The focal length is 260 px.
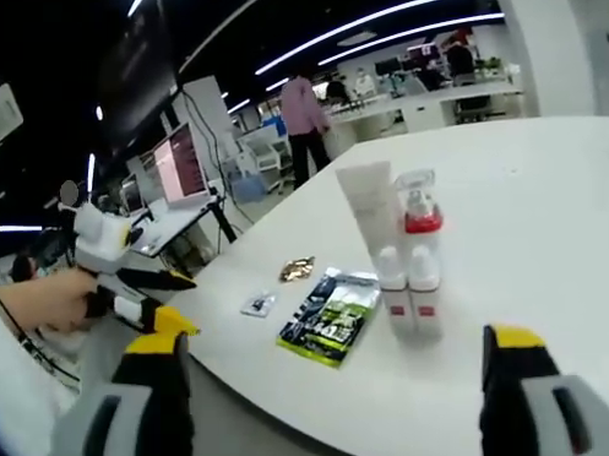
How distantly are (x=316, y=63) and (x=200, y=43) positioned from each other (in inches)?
105.13

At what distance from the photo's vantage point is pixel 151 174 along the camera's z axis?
3.990 m

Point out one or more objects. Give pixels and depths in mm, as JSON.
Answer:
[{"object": "tall white tube", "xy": [368, 209], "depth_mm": 245}, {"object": "red collar", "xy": [418, 204], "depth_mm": 219}]

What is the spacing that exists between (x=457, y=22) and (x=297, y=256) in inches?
224.56

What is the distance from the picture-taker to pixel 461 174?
1.723 feet

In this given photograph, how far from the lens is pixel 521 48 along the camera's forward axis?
1.336 m

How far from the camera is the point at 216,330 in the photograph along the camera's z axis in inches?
16.06

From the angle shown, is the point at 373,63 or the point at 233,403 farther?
the point at 373,63

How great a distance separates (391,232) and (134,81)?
768mm

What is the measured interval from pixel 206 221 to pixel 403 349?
2.095 m

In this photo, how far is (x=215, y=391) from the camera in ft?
0.952

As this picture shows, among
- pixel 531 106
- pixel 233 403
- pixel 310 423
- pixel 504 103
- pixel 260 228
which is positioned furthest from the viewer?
pixel 504 103

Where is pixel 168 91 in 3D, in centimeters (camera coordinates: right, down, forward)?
(-32.8, -30.9, 47.6)

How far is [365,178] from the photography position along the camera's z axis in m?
0.232

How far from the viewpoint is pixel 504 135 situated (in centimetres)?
63.0

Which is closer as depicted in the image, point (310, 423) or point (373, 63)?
point (310, 423)

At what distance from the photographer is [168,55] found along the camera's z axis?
428 mm

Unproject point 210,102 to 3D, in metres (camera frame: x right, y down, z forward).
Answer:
(-1.826, -2.298, 4.167)
